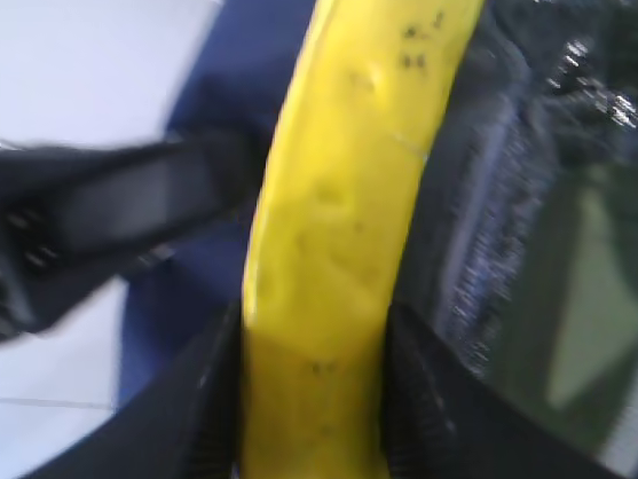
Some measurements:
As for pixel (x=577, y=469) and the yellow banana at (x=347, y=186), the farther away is the yellow banana at (x=347, y=186).
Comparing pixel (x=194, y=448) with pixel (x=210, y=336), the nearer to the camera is pixel (x=194, y=448).
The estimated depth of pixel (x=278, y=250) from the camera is 10.4 cm.
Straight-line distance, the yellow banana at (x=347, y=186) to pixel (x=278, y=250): 1.7 cm.
